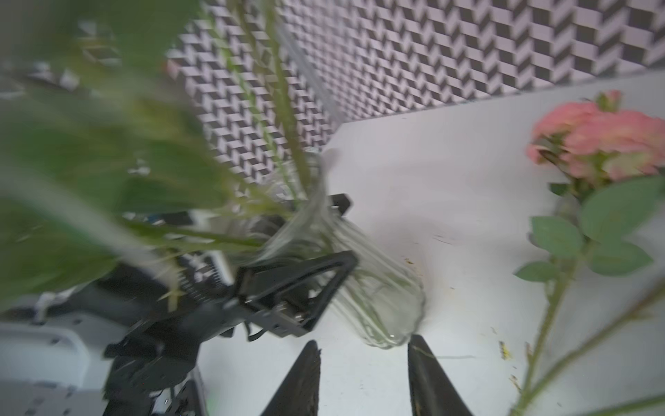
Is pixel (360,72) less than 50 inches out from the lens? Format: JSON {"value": true}
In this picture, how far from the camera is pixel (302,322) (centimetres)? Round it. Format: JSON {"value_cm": 18}
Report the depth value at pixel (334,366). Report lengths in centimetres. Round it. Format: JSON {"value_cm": 29}
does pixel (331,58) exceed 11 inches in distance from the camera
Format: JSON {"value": true}
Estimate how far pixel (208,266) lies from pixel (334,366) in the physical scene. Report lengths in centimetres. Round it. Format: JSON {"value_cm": 21}
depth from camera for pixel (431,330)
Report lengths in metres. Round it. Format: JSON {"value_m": 0.26}
